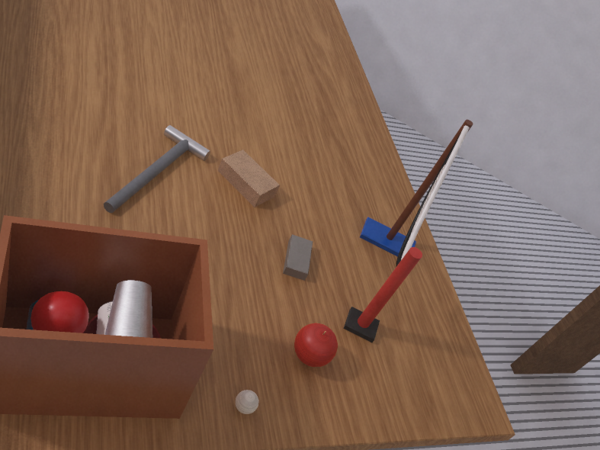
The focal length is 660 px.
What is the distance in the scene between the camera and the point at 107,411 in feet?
3.387

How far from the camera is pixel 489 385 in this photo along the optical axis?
4.477 ft

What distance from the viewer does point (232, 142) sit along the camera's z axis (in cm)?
158.3

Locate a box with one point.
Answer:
[248, 178]

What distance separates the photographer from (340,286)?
4.595 ft

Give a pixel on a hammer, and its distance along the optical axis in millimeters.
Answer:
(158,167), 1408 millimeters

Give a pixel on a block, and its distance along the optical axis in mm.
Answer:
[298,257], 1378 mm

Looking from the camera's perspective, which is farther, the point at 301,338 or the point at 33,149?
the point at 33,149

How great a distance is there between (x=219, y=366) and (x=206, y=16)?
1.125 meters

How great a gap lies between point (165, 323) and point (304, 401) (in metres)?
0.286

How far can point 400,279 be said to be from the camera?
1.215 metres

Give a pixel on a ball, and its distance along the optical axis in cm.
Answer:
(246, 402), 110.6 cm

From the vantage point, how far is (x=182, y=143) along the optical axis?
1481 mm

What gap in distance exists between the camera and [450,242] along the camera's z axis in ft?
9.252

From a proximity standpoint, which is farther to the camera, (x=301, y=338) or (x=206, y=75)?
(x=206, y=75)

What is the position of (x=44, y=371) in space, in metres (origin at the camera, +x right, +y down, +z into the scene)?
(-0.353, 0.203, 0.919)

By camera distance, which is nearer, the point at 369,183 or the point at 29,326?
the point at 29,326

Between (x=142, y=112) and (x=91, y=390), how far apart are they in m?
0.759

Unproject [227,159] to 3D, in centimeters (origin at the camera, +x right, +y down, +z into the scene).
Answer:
(-16.1, -14.7, 147.7)

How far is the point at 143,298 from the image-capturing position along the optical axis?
989 mm

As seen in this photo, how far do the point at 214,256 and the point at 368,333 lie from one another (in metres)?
0.344
